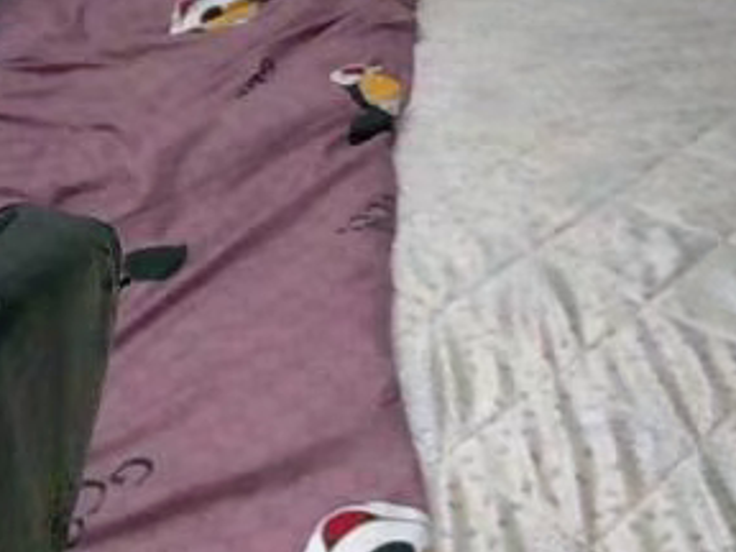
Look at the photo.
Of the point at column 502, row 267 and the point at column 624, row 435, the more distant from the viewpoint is the point at column 502, row 267.
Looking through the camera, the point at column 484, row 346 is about 65.9 centimetres away.
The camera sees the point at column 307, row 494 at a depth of 54.5 centimetres.
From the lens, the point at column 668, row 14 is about 104.4 centimetres away.
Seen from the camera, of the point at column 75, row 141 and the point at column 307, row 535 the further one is the point at column 75, row 141.
